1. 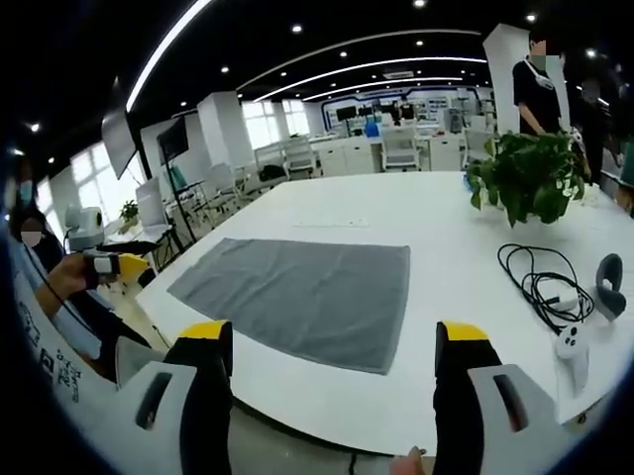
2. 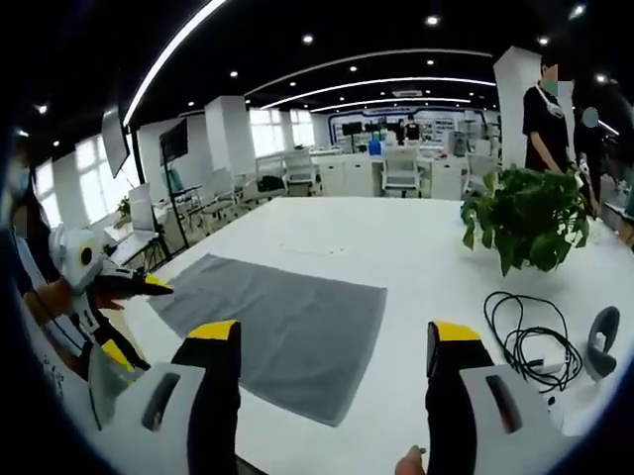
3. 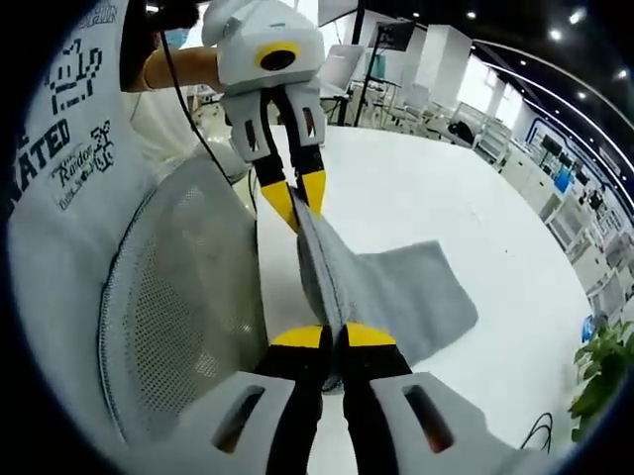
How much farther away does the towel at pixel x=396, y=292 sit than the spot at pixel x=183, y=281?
5.2 inches

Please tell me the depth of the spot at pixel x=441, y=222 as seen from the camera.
17.6 inches

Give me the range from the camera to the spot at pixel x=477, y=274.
13.8 inches

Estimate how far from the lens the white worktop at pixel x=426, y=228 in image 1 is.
22.6 inches

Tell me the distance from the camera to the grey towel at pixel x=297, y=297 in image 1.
17.5 inches

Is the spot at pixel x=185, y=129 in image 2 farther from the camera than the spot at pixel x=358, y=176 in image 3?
yes

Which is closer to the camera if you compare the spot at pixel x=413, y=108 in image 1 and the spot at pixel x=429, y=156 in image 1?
the spot at pixel x=429, y=156 in image 1

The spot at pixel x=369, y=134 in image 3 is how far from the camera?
30.2 inches

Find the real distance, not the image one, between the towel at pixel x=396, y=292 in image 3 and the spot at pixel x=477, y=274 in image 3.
8.4 inches

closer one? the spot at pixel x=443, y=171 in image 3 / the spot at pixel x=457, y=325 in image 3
the spot at pixel x=457, y=325 in image 3

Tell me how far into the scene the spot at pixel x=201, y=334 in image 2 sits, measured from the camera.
2.9 inches

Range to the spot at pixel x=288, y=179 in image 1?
114.4 inches

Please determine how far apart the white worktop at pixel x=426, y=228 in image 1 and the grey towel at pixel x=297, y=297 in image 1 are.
16.2 inches

